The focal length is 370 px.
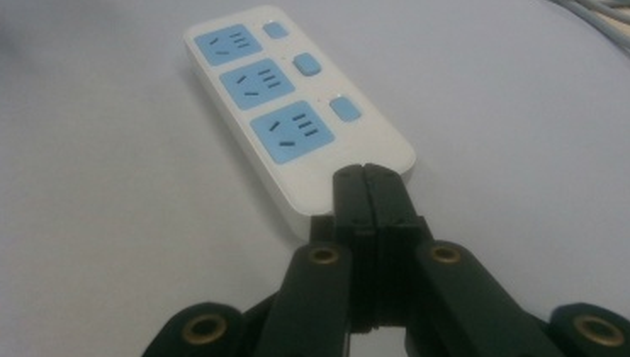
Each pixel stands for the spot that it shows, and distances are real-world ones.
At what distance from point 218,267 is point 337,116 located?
3.88 inches

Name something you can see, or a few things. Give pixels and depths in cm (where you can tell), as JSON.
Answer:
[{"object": "strip", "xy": [286, 111], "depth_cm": 20.1}, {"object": "coiled grey cable", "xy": [608, 9]}]

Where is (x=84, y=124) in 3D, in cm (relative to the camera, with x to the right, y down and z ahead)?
(-14.3, -3.3, 23.3)

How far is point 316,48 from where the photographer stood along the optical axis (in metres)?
0.23

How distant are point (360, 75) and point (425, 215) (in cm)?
11.6

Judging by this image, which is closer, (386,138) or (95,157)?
(386,138)

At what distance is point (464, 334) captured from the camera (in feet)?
0.17

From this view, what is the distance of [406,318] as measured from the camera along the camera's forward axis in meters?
0.08

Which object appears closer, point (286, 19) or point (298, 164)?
point (298, 164)

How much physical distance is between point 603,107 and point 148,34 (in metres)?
0.34

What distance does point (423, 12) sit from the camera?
30.7 cm

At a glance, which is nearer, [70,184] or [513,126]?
[70,184]

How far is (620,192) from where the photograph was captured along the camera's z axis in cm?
20.8

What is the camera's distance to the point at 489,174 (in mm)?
215

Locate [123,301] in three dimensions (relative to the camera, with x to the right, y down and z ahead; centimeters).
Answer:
(-8.8, 5.7, 17.4)

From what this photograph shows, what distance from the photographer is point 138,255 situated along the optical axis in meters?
0.19

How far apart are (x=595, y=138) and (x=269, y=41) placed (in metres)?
0.22

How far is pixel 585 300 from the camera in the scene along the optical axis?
17.4 centimetres
